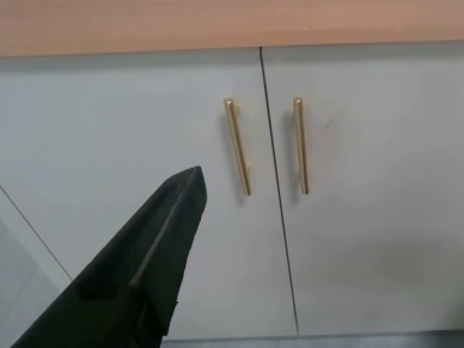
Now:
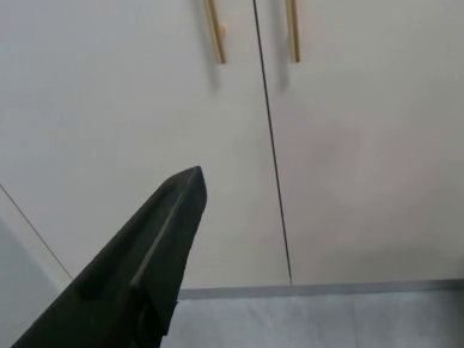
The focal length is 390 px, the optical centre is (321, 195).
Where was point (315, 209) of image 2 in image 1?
[318, 281]
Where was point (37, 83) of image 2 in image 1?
[100, 199]
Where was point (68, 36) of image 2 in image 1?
[128, 171]
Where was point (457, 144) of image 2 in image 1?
[435, 236]
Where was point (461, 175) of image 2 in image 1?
[439, 257]
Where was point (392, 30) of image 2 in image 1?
[381, 166]
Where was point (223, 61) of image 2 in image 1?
[248, 193]
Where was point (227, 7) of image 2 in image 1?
[252, 153]
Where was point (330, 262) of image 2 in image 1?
[331, 318]
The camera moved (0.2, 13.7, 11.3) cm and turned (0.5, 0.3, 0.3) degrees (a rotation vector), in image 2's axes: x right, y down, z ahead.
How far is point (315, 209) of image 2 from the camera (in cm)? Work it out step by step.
Match in image 1: (318, 281)
Lens distortion: small
Corrected for the turn = (318, 281) rotated by (-0.5, -0.3, -0.3) degrees = (316, 285)
Disparity in y = 285 - 209 = 76 px
Pixels from centre = 285 - 195 = 90 px
Depth = (focal length * move down - pixels from centre * move ahead) / disparity = (390 * 13.7 - 90 * 11.3) / 76 = (5343 - 1017) / 76 = 4326 / 76 = 56.9 cm
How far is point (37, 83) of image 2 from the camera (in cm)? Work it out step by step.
Match in image 1: (100, 199)
Lens distortion: small
Corrected for the turn = (100, 199) rotated by (-0.5, -0.3, -0.3) degrees = (97, 204)
Disparity in y = 204 - 83 = 121 px
Pixels from centre = 204 - 195 = 9 px
Depth = (focal length * move down - pixels from centre * move ahead) / disparity = (390 * 13.7 - 9 * 11.3) / 121 = (5343 - 101.7) / 121 = 5241.3 / 121 = 43.3 cm
